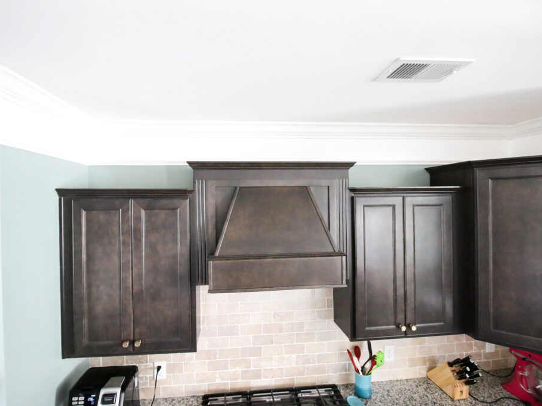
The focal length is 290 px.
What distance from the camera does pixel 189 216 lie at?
66.7 inches

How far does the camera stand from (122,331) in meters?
1.62

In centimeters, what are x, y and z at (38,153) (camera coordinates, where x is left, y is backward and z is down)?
(118, -142, -25)

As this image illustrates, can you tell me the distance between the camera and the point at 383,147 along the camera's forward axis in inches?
87.0

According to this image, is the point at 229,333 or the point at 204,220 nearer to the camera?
the point at 204,220

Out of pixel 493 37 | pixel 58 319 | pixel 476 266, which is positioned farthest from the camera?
pixel 476 266

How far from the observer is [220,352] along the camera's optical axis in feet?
6.76

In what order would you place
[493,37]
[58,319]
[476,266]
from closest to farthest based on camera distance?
[493,37] < [58,319] < [476,266]

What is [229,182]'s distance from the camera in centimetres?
175

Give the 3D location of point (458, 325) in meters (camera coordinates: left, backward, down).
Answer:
(-1.21, -1.93, 0.79)

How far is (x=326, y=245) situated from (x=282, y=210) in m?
0.34

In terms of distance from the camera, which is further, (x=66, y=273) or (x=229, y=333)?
(x=229, y=333)

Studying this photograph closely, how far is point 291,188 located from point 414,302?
3.49 feet

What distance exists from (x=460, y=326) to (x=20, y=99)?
276 centimetres

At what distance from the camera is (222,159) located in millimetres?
2018

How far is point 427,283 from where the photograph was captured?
190 cm

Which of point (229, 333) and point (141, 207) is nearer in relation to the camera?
point (141, 207)

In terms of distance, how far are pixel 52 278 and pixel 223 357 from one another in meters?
1.22

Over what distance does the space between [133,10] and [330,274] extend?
1.47 m

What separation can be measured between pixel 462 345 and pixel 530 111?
5.70 ft

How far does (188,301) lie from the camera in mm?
1680

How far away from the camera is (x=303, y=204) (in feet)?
5.89

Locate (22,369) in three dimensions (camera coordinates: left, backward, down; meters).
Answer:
(1.13, -1.27, 0.76)
